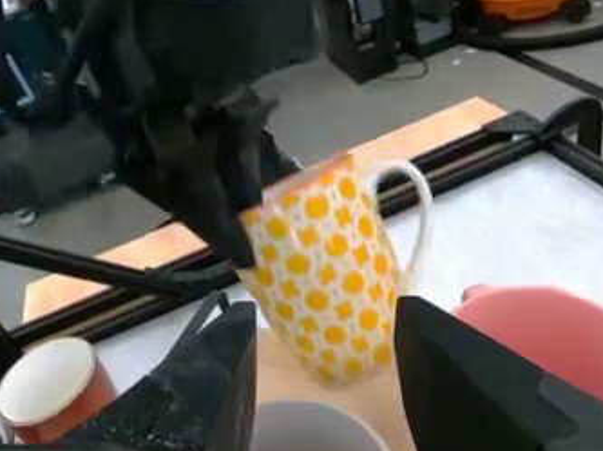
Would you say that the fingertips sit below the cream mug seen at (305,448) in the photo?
no
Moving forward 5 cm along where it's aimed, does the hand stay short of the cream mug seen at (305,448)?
yes
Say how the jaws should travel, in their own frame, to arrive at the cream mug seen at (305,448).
0.9 cm to the right, 14.0 cm down and 12.6 cm forward
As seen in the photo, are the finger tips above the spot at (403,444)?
yes
